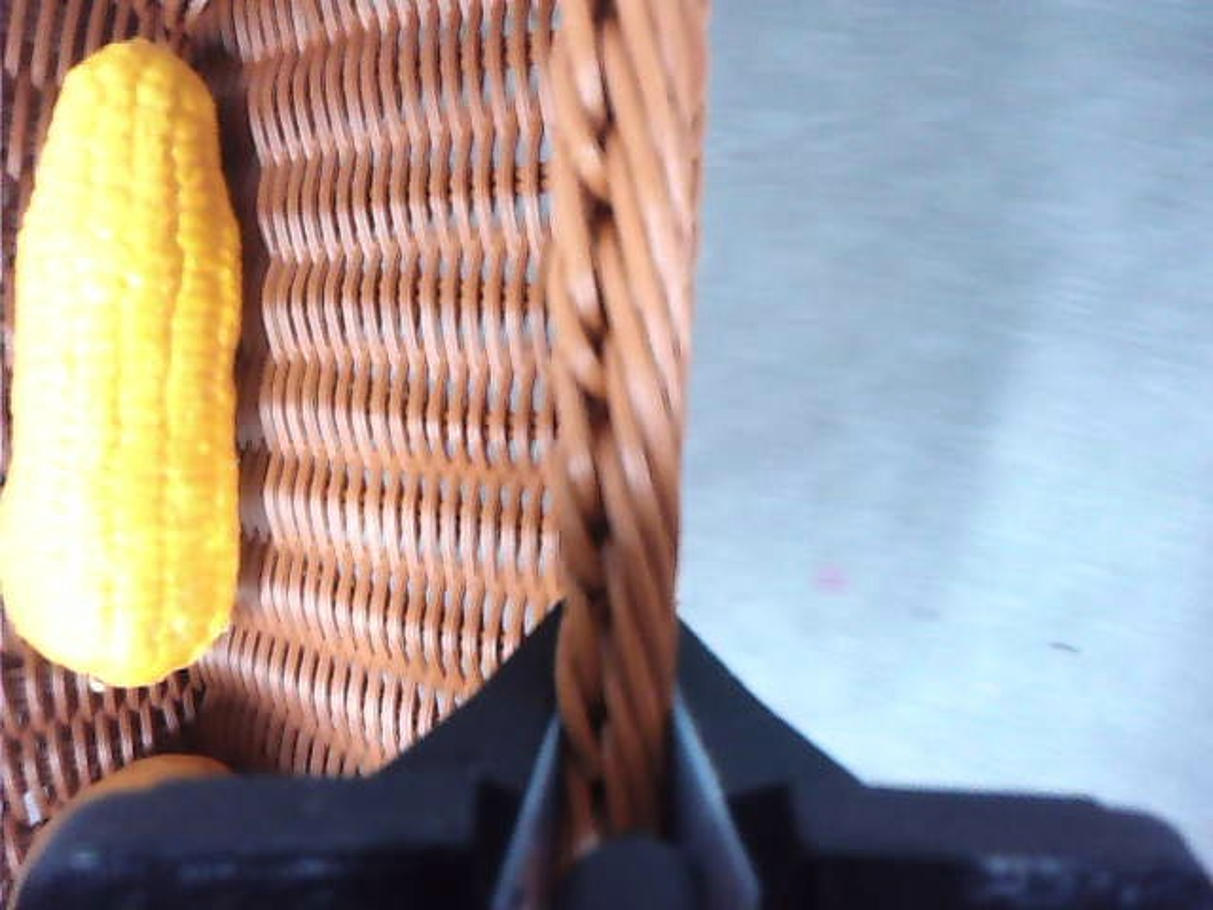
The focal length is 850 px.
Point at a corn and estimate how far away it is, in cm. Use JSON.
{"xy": [120, 522], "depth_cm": 18.8}
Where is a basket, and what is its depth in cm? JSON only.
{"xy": [465, 175], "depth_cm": 18.0}
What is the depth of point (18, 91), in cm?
21.3
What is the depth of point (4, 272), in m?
0.22
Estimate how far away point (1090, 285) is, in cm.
31.5
